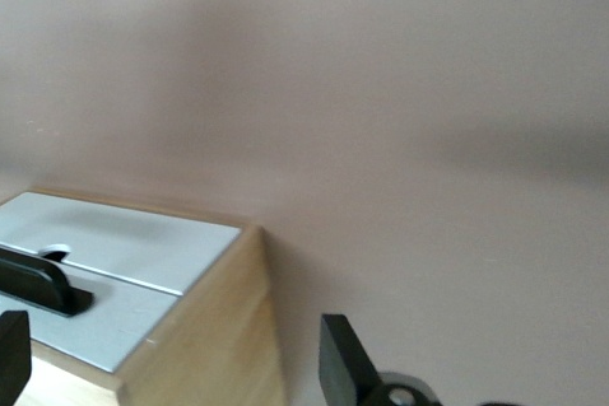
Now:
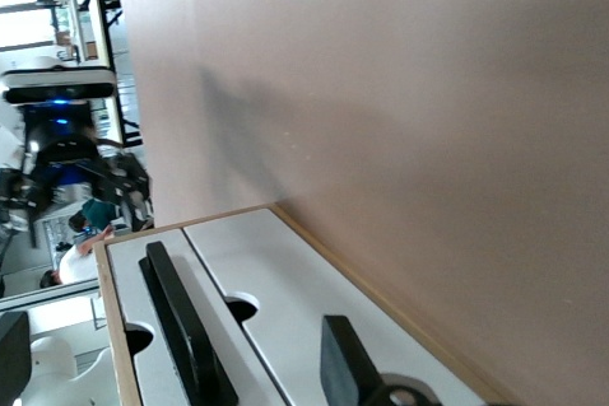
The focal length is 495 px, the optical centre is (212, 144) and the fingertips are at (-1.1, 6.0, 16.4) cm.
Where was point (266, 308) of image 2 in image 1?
[74, 245]
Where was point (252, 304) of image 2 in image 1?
[60, 250]
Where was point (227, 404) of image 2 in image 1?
[85, 300]
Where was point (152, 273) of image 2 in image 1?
out of view
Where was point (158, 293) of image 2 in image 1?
out of view
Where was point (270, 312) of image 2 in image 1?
[79, 246]
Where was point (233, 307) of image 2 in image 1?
[49, 257]
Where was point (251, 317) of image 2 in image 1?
[66, 256]
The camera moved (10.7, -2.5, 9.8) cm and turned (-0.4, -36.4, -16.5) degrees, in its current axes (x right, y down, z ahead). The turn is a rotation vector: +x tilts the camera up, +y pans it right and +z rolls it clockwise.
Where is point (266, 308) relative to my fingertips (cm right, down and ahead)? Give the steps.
In image 1: (74, 245)
Lens distortion: small
Without the rotation = (74, 245) rotated by (0.4, 36.4, 16.5) degrees = (372, 246)
Shift in x = 372 − 266 = 106 px
Pixels from centre = 372 − 212 = 160 px
Depth = (focal length × move right − pixels from centre × move ahead) / shift = (495 × 10.7 − 160 × 9.8) / 106 = (5296.5 − 1568) / 106 = 3728.5 / 106 = 35.2 cm
Right of the camera = (x − centre x) × depth / focal length = (266 − 212) × 35.2 / 495 = 3.8 cm
Down from the camera = (y − centre y) × depth / focal length = (308 − 144) × 35.2 / 495 = 11.7 cm
From the fingertips = (right, down, depth) − fingertips = (3.8, 11.7, 35.2) − (-1.1, 6.0, 16.4) = (4.9, 5.7, 18.8) cm
Would the fingertips close on that exact spot? no
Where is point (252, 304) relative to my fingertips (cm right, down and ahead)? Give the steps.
In image 1: (60, 250)
Lens distortion: small
Without the rotation = (60, 250) rotated by (0.4, 36.4, 16.5) degrees = (357, 245)
Shift in x = 357 − 252 = 105 px
Pixels from centre = 357 − 212 = 145 px
Depth = (focal length × move right − pixels from centre × move ahead) / shift = (495 × 10.7 − 145 × 9.8) / 105 = (5296.5 − 1421) / 105 = 3875.5 / 105 = 36.9 cm
Right of the camera ≈ 3.1 cm
Down from the camera ≈ 12.1 cm
From the fingertips = (right, down, depth) − fingertips = (3.1, 12.1, 36.9) − (-1.1, 6.0, 16.4) = (4.2, 6.1, 20.5) cm
Would the fingertips close on that exact spot? no
